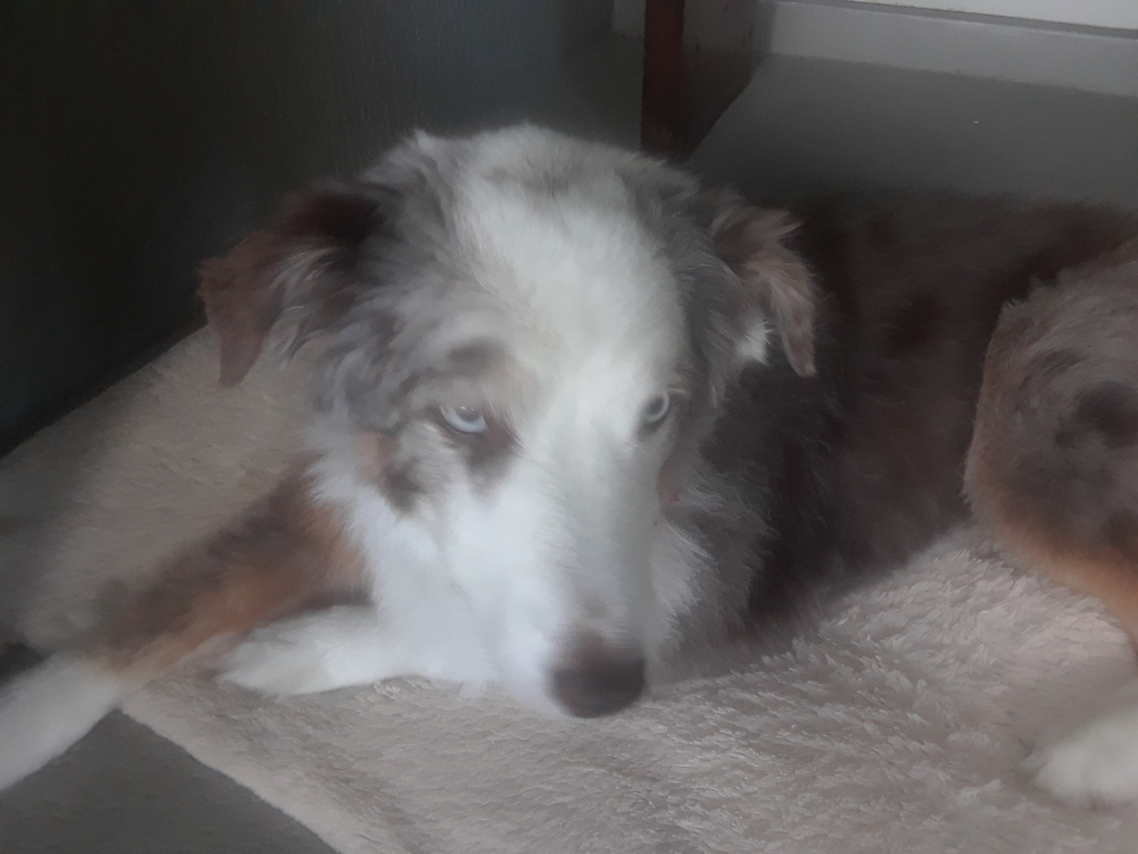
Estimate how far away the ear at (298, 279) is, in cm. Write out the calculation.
Edge pixels: (213, 328), (380, 205)
Actual span ~ 9.1 cm
Span in the image = sqrt((380 - 213)**2 + (328 - 205)**2) = 207 px
Focal length ~ 980 px
Depth = focal length * actual span / span in the image = 980 * 9.1 / 207 = 43.1 cm
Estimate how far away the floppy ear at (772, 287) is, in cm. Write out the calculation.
Edge pixels: (715, 216), (816, 372)
Actual span ~ 8.8 cm
Span in the image = sqrt((816 - 715)**2 + (372 - 216)**2) = 186 px
Depth = focal length * actual span / span in the image = 980 * 8.8 / 186 = 46.4 cm
